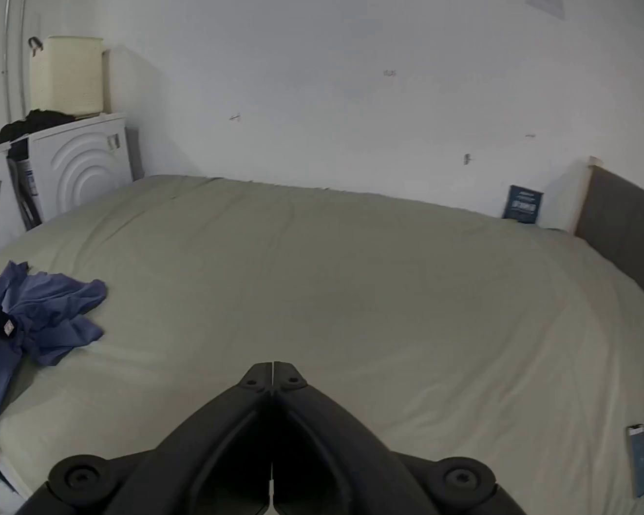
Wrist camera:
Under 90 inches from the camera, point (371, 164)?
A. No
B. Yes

B

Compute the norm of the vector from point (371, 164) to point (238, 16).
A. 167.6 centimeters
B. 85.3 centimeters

B

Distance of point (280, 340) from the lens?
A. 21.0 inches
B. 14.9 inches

B

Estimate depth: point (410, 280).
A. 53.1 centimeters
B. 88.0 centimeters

A

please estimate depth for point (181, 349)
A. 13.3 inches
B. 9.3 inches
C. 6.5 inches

A

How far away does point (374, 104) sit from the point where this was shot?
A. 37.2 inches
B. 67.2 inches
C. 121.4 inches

A

